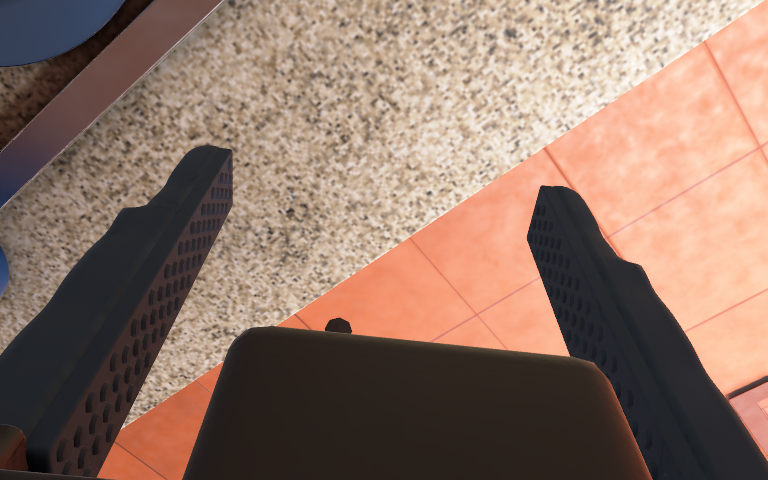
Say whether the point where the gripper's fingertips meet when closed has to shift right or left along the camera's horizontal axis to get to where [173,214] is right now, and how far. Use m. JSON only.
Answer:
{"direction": "left", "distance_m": 0.043}

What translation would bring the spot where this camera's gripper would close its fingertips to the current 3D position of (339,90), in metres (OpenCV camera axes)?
(-0.033, -0.100, 0.299)

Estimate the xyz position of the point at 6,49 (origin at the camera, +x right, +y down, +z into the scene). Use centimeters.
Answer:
(-26.6, -13.4, 44.0)

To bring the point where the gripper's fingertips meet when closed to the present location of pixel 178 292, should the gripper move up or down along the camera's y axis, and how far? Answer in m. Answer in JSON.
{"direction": "down", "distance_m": 0.023}

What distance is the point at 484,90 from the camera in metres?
0.465

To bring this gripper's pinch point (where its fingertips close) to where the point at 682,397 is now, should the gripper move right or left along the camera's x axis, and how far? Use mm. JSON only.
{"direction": "right", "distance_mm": 46}

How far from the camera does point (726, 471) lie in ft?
0.277

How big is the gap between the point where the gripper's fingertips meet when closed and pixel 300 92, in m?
0.322

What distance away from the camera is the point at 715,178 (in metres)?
1.509

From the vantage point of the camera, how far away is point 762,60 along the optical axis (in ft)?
4.492

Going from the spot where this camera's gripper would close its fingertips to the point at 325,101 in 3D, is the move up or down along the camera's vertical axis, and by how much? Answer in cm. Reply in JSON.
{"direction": "up", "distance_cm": 9.2}

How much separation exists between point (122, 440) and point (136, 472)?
0.150 metres

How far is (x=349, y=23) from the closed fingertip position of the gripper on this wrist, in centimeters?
31.0

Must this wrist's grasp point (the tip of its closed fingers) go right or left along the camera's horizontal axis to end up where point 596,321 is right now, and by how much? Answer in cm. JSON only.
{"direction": "right", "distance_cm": 4.0}

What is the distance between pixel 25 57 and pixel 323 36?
0.211 metres

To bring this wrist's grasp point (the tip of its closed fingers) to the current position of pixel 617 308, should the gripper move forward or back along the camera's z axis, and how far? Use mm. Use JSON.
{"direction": "back", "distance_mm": 50}

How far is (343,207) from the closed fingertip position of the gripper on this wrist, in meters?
0.349

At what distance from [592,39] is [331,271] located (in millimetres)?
278

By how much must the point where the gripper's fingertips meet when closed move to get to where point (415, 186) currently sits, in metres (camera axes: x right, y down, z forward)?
(0.025, -0.031, 0.336)

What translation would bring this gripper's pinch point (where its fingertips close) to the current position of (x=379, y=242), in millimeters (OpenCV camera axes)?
(-4, 14, 363)
